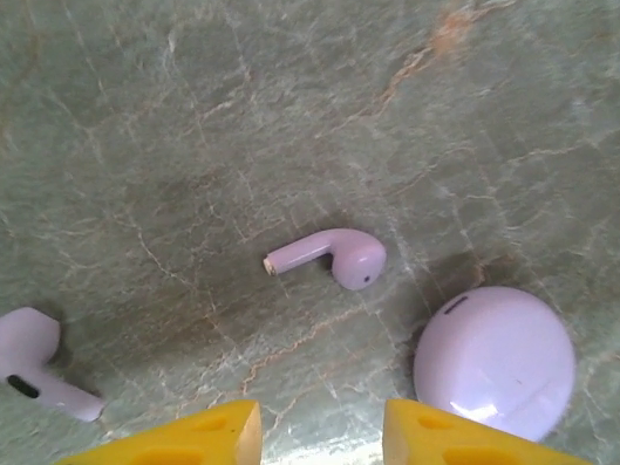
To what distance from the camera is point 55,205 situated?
0.114 metres

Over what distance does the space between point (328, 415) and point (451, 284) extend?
5.5 cm

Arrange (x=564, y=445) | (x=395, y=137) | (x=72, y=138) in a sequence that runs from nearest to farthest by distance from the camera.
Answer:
(x=72, y=138), (x=395, y=137), (x=564, y=445)

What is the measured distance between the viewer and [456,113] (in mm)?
141

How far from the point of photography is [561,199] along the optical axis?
15.2 cm

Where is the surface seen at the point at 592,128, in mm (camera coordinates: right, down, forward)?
(95, -35, 154)

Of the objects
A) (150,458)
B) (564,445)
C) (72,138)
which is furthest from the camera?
(564,445)

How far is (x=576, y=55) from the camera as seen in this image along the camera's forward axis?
15.1 cm

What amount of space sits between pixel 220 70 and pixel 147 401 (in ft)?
0.294

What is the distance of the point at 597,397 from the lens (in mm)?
159

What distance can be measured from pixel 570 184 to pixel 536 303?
0.048m

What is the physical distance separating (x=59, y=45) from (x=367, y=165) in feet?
0.276

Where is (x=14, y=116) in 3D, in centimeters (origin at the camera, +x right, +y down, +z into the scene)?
(-7.1, -2.8, 11.1)

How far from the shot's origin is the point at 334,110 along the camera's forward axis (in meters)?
0.131

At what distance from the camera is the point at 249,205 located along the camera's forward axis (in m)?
0.126

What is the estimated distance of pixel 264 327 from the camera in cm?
12.8

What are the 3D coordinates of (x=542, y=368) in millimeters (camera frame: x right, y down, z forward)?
(66, 39, 128)

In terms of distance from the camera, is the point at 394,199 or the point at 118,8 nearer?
the point at 118,8

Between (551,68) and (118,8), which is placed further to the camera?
(551,68)

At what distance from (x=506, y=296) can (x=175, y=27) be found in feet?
0.380

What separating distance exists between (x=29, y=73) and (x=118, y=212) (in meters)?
0.038

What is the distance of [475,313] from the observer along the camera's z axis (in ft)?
0.415

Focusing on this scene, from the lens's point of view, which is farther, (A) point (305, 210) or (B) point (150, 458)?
(A) point (305, 210)
